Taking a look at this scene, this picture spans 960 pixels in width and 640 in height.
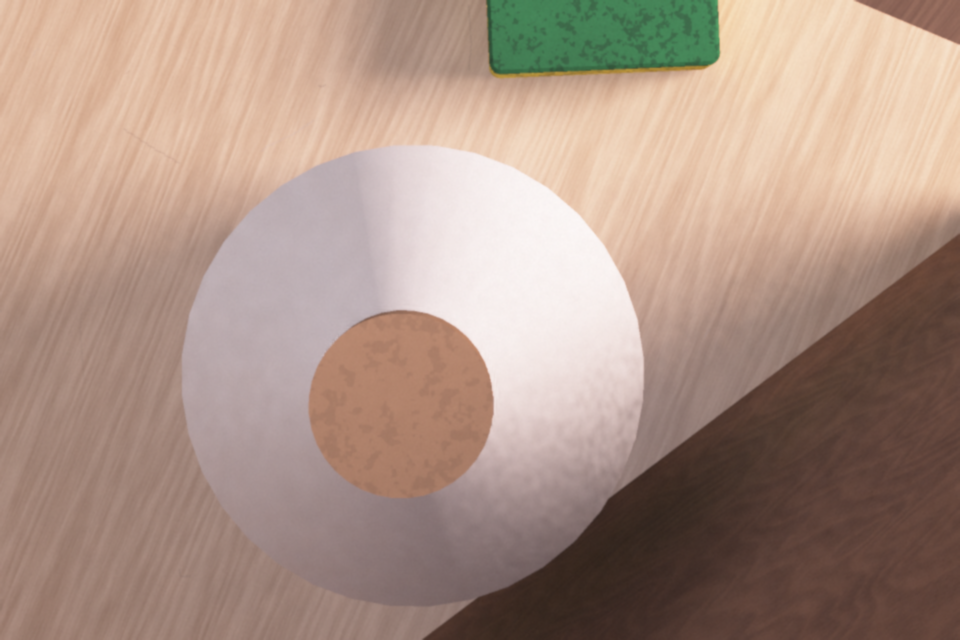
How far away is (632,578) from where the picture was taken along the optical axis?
61.0 centimetres

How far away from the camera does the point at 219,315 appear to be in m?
0.517

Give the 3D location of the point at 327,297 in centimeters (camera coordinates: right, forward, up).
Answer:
(-2.7, 48.6, 0.4)

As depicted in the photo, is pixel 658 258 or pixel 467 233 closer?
pixel 467 233

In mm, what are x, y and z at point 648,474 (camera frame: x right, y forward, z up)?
(45, 751, -42)

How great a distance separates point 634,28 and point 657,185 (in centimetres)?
5.1

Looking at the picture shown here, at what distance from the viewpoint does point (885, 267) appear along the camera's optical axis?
2.496ft

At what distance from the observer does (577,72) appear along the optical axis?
742 millimetres

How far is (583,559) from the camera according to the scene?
68.9 cm

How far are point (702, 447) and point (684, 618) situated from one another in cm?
20.4

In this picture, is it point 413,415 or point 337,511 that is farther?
point 337,511

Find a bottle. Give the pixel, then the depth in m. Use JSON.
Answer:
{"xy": [412, 375], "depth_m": 0.451}

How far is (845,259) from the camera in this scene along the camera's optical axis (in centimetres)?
76.1

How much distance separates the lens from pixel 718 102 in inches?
29.89

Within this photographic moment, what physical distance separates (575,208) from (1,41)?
163 mm

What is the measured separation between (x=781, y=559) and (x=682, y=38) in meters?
0.248

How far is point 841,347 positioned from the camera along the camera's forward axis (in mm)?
716

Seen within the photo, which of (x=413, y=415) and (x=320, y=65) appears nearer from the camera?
(x=413, y=415)
